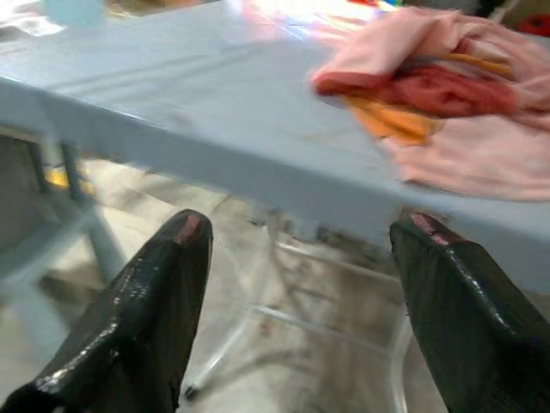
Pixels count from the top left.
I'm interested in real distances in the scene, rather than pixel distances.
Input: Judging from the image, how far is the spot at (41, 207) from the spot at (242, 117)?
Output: about 80.0cm
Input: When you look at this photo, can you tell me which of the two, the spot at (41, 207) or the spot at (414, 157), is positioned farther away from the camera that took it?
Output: the spot at (41, 207)
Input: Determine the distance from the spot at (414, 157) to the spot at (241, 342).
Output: about 78.1cm
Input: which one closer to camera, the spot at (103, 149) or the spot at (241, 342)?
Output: the spot at (103, 149)
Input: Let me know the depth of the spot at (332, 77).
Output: about 29.9cm
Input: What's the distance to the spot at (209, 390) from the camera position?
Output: about 79.9cm
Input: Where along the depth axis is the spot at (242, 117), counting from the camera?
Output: about 26.2cm
